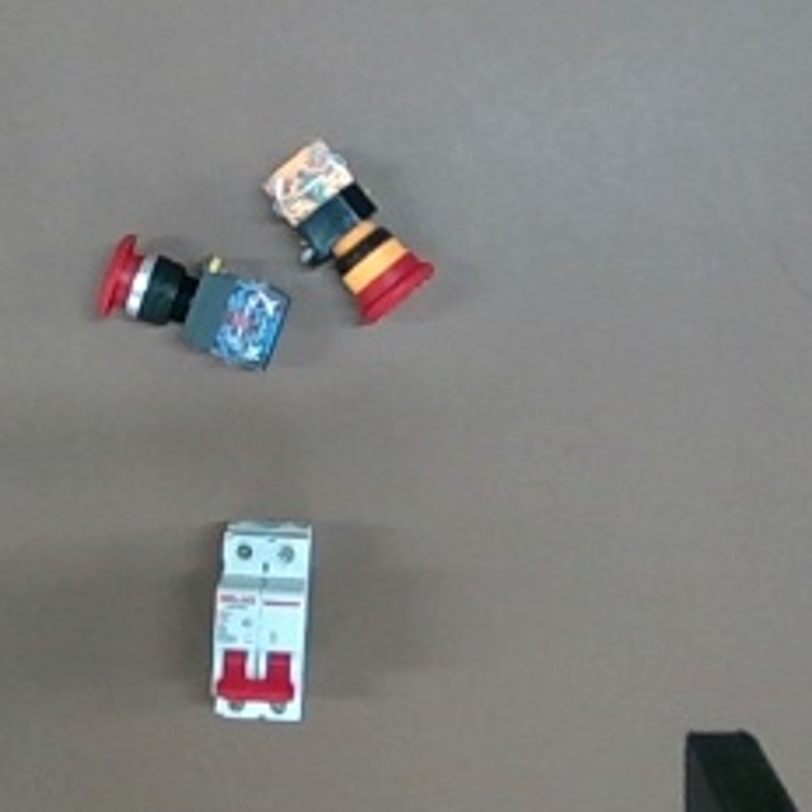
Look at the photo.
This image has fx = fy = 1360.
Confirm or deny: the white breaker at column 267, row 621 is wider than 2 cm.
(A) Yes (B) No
A
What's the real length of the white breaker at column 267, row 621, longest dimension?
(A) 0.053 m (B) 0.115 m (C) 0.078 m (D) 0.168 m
C
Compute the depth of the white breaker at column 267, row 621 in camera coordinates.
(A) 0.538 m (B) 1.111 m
A
